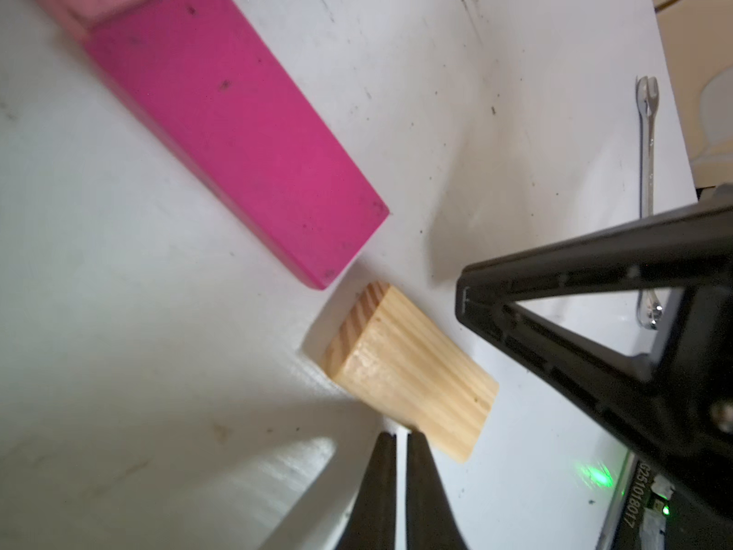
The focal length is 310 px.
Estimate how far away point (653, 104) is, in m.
0.218
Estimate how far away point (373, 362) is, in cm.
8.4
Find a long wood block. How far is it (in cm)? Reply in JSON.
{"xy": [192, 69], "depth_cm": 6.2}
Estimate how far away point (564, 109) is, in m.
0.160
